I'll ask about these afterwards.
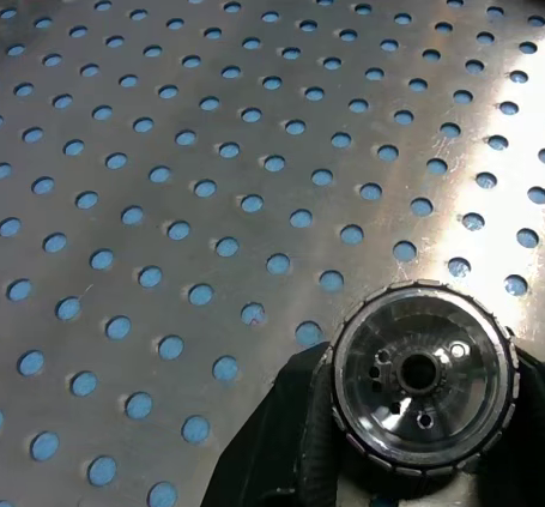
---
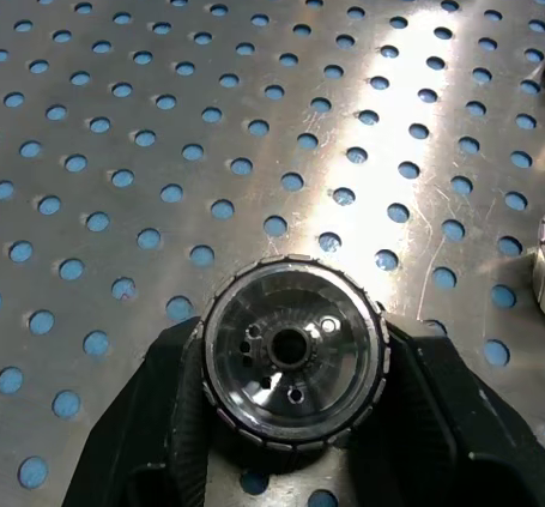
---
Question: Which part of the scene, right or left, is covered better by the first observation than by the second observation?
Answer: left

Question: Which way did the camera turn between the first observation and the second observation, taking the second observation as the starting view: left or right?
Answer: left

